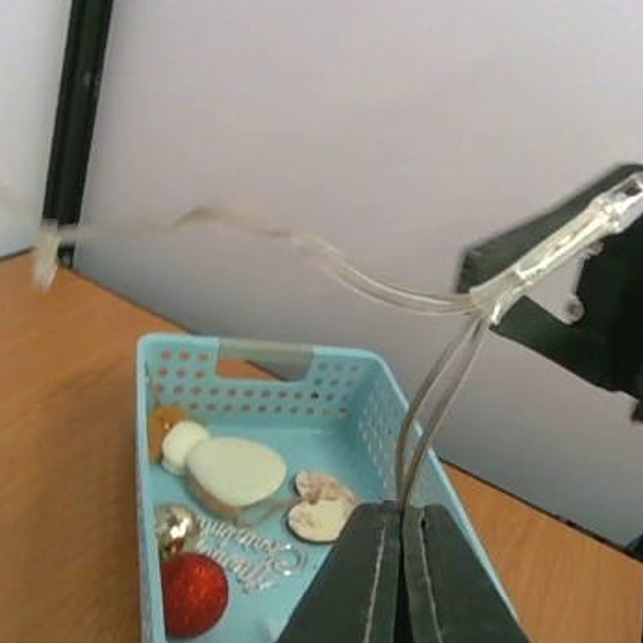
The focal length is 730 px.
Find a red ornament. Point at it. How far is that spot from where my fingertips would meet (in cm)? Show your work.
Where the fingertips would meet: pixel (402, 552), depth ≈ 9.5 cm
Red ornament: pixel (195, 580), depth ≈ 42.9 cm
Ahead = object depth - fingertip depth = 42.9 - 9.5 = 33.4 cm
Right of the fingertips ≈ -11.9 cm
Down from the fingertips ≈ 14.0 cm
Straight-line distance = sqrt(ahead^2 + right^2 + down^2) = sqrt(33.4^2 + (-11.9)^2 + 14.0^2) = 38.1 cm
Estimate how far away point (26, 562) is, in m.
0.46
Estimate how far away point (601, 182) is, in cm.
20.0
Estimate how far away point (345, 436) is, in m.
0.65
